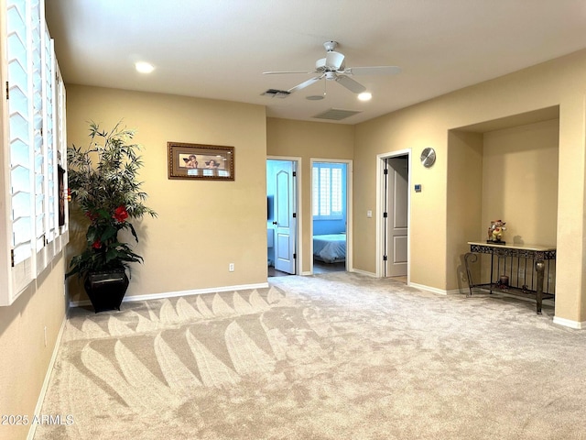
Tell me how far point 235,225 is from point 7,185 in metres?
4.22

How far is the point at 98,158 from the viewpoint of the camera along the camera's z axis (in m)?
4.82

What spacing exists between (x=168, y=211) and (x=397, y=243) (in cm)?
392

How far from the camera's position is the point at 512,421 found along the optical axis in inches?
86.7

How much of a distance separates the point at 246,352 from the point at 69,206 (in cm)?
293

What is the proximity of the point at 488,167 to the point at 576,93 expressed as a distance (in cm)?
174

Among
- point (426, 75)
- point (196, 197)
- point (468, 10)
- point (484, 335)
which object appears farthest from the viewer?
point (196, 197)

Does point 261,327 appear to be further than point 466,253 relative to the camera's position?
No

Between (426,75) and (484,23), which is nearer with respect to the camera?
(484,23)

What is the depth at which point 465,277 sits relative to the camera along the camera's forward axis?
5.49 meters

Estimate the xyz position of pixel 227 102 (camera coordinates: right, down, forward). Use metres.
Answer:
(-0.93, -1.67, 5.54)

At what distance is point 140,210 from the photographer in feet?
15.3

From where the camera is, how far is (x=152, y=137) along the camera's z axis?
512cm

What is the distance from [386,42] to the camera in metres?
3.59

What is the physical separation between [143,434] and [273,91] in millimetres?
4153

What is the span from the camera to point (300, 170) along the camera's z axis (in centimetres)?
684

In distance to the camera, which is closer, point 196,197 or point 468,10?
point 468,10

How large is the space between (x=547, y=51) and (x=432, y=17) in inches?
59.9

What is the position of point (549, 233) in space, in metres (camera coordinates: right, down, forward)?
(3.11, 0.16, 4.73)

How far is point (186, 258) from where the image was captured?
5.33 metres

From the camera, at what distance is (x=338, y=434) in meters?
2.08

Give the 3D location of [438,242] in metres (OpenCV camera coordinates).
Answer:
(2.02, 0.31, 5.44)

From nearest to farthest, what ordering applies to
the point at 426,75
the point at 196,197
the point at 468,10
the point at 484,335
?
the point at 468,10, the point at 484,335, the point at 426,75, the point at 196,197
